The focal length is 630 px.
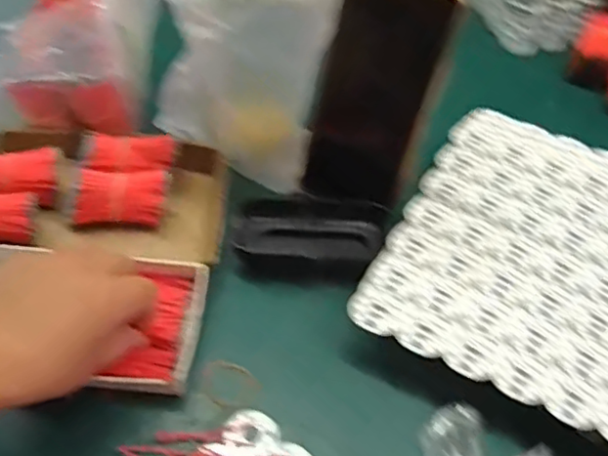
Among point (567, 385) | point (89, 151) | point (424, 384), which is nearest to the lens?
point (567, 385)

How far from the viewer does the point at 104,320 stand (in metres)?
0.334

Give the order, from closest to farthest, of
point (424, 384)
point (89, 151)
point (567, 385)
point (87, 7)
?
point (567, 385)
point (424, 384)
point (89, 151)
point (87, 7)

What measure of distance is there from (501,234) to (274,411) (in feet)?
0.642

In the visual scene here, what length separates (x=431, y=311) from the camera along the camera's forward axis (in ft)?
1.296

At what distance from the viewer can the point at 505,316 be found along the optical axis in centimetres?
39.7

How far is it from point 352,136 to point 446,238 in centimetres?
20.8

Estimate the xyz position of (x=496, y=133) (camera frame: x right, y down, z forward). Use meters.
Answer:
(0.148, -0.070, 0.508)

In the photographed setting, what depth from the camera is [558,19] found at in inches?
24.65

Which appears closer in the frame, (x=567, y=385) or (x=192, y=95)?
(x=567, y=385)

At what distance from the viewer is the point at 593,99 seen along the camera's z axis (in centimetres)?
59.4

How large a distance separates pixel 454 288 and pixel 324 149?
0.882 feet

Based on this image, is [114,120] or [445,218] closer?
[445,218]

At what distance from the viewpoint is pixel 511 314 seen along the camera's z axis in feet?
1.305

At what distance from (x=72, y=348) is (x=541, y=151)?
0.366 metres

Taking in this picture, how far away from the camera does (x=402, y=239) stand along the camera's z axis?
1.416 feet

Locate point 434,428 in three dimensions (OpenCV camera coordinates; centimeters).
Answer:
(8.0, 12.3, 37.5)

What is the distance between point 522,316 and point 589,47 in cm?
32.6

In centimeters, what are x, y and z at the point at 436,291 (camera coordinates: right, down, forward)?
(8.5, 4.2, 40.6)

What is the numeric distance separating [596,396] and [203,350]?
9.49 inches

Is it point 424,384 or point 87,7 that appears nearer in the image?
point 424,384

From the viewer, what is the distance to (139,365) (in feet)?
1.251

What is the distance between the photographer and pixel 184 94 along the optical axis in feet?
1.625
